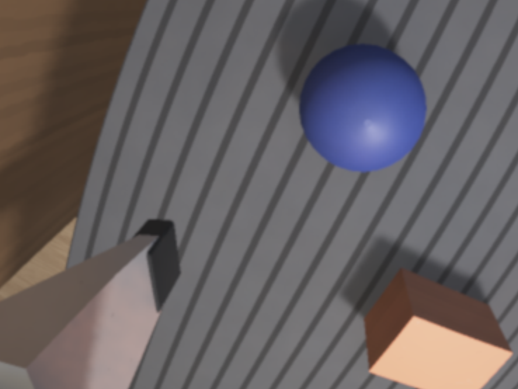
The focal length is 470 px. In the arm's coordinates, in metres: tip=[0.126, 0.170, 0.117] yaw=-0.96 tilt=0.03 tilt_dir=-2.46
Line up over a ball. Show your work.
Ball: at (362, 107)
Spot straight below the gripper: (353, 140)
Error right in the picture ≈ 0.004 m
Error up in the picture ≈ 0.016 m
Picture right, in the arm's axes = (cos(yaw), sin(yaw)) = (cos(-0.96), sin(-0.96)) = (0.574, -0.819)
Picture up, in the arm's axes = (-sin(yaw), cos(yaw)) = (0.819, 0.574)
Move = error right · picture right + error up · picture up = 0.004 · (0.574, -0.819) + 0.016 · (0.819, 0.574) = (0.015, 0.006) m
Target = tip + move = (0.126, 0.170) + (0.015, 0.006) = (0.141, 0.176) m
Length of the move = √(0.015² + 0.006²) = 0.016 m
Lined up to begin with (within 0.02 m)? 0.016 < 0.02, so yes
